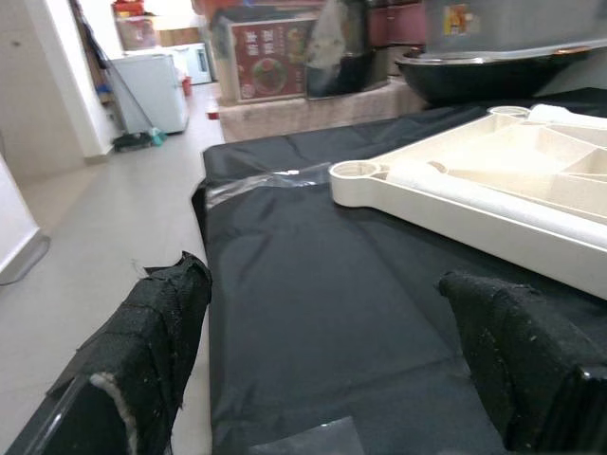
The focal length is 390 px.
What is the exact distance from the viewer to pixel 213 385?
0.750ft

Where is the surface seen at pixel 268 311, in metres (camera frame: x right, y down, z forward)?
(-0.026, 0.062, 0.283)

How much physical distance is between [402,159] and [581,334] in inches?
15.67

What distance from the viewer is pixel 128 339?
0.066 m

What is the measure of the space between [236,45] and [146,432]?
1.026 m

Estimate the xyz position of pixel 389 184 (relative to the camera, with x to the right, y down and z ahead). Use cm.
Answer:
(8.3, -4.2, 38.2)

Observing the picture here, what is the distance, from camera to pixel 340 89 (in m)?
1.023

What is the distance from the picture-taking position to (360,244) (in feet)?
1.150

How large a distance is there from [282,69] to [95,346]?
1.029 metres

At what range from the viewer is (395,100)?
105.3 centimetres

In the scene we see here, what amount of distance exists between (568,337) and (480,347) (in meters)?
0.022

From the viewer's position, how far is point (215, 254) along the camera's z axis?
0.360 meters

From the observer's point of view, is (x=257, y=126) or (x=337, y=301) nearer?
(x=337, y=301)

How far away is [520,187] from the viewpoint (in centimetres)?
38.1

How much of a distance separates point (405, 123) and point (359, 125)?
0.082m

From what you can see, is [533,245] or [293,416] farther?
[533,245]

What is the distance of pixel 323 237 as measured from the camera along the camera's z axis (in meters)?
0.367

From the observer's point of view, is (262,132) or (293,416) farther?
(262,132)

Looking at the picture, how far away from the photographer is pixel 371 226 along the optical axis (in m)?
0.376

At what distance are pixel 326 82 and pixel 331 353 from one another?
89.0 centimetres

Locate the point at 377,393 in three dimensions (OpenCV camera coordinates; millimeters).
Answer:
(40, 92, 213)

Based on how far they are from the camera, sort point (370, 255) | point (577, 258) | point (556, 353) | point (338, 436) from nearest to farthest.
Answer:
point (556, 353)
point (338, 436)
point (577, 258)
point (370, 255)

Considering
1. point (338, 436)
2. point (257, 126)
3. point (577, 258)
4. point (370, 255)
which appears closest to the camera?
point (338, 436)
